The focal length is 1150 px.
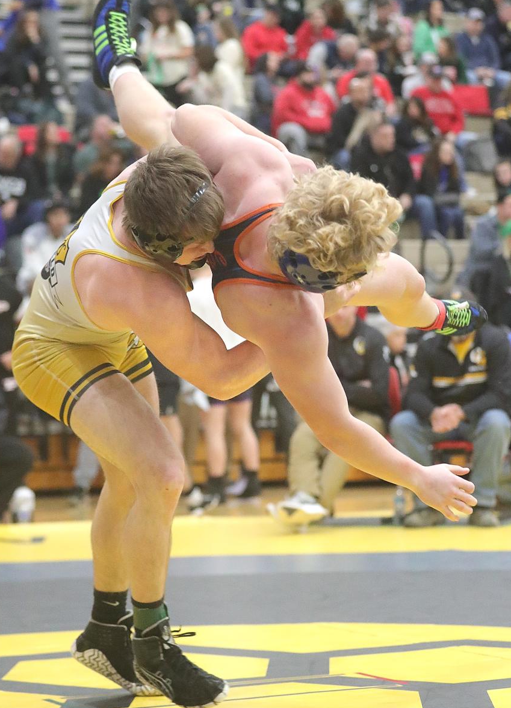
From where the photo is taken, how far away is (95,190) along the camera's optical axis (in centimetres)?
872

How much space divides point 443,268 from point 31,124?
3.92m

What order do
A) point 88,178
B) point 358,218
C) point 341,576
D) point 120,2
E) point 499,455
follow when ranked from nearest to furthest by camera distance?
point 358,218 → point 120,2 → point 341,576 → point 499,455 → point 88,178

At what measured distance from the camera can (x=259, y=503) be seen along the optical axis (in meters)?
7.57

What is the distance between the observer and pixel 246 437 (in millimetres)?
7557

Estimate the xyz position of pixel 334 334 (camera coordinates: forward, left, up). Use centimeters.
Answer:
(705, -48, 12)

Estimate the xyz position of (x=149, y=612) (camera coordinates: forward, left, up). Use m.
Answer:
(3.11, 0.29, -0.70)

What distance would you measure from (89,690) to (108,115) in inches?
300

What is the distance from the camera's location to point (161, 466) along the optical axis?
2983 mm

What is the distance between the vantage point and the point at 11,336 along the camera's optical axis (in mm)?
7523

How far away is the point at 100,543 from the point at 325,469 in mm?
3632

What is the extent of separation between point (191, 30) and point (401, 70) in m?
2.23

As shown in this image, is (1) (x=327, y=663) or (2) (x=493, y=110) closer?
(1) (x=327, y=663)

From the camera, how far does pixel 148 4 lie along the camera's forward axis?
37.4 ft

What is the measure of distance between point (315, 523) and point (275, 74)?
6.00 metres

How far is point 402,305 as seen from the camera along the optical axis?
3527mm

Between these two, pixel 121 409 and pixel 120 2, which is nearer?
pixel 121 409

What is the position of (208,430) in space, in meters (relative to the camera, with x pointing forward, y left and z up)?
(7.36, 0.30, -0.49)

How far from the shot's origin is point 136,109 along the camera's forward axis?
352cm

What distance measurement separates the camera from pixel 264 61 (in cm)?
1126

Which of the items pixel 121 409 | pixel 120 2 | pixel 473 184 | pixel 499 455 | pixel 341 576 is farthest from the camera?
pixel 473 184

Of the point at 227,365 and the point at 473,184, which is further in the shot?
the point at 473,184

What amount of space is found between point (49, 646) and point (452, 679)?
1451 millimetres
